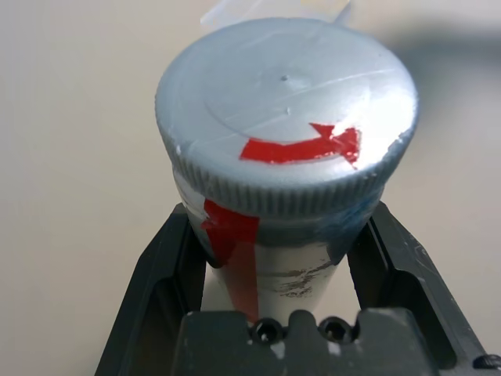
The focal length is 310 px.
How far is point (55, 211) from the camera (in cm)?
18.9
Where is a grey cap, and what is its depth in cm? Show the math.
Pixel: (251, 99)
Endpoints: (156, 117), (416, 117)
Apparent span = 416 - 156 = 260 px
True span ≈ 5.4 cm
Depth = focal length · true span / apparent span = 310 · 5.4 / 260 = 6.4 cm
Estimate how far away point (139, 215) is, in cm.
19.2
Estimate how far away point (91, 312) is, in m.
0.157
